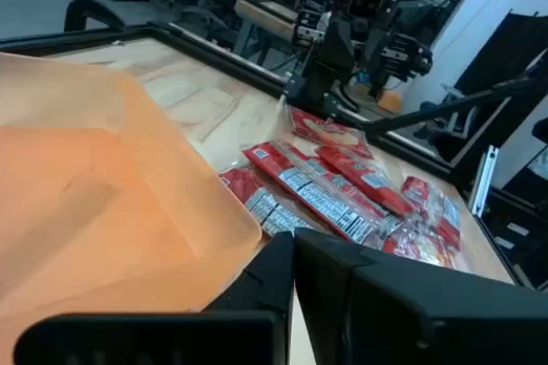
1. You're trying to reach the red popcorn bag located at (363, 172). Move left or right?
right
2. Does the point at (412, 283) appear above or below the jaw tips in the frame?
below
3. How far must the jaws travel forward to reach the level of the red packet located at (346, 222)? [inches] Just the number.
9.0
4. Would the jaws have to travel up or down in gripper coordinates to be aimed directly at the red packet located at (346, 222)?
down
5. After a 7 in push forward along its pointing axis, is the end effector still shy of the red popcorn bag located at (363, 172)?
yes
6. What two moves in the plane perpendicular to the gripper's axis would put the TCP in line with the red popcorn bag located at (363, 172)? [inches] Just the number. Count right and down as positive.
[+5.5, +3.8]
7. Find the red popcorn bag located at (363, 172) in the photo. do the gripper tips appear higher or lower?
lower
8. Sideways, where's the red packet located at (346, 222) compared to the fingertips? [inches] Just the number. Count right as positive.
+3.2
